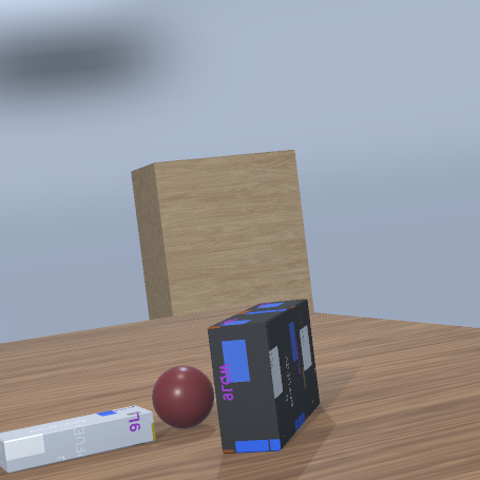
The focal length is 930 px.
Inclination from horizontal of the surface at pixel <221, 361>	90°
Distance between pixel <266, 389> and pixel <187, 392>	8.5 cm
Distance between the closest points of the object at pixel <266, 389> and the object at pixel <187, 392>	2.5 cm
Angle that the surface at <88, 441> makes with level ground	90°
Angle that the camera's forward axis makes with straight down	89°
